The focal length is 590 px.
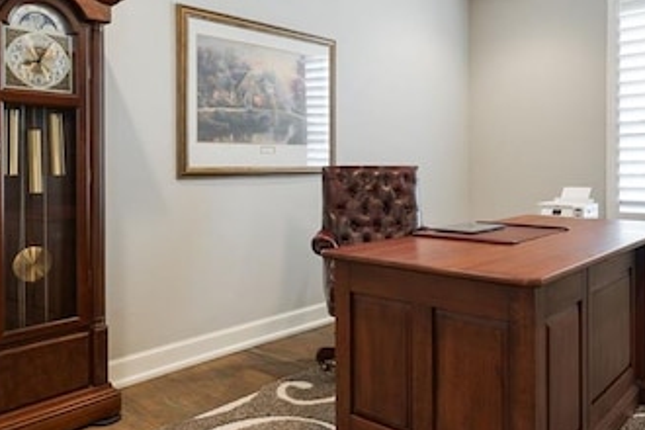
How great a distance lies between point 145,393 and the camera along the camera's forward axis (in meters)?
3.05

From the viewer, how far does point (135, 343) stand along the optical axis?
10.6ft

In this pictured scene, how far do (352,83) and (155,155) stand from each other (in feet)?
5.06

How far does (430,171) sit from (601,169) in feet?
4.49

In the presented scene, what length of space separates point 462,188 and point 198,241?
8.53 feet

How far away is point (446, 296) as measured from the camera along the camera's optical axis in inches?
70.2

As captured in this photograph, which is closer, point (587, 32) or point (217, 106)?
point (217, 106)

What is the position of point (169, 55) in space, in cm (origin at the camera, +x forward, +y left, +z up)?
(321, 77, 84)

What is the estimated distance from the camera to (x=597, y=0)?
4.14 m

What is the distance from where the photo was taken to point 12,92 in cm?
246

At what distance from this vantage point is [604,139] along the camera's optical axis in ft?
13.7

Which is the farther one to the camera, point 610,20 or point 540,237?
point 610,20

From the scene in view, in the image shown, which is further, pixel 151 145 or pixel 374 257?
pixel 151 145

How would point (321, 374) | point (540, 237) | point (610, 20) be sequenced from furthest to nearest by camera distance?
point (610, 20) > point (321, 374) > point (540, 237)

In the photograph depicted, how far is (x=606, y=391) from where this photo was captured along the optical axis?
2.15 m

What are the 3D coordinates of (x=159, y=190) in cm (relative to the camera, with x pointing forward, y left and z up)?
(324, 81, 14)

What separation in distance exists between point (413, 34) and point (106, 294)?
291 centimetres

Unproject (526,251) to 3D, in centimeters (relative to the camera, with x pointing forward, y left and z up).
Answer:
(198, -72, -13)

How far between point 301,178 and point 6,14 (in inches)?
74.5

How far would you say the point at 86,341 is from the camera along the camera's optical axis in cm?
275

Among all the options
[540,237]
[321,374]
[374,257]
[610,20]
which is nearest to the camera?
[374,257]

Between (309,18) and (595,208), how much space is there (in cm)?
239

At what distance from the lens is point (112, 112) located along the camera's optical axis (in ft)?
9.97
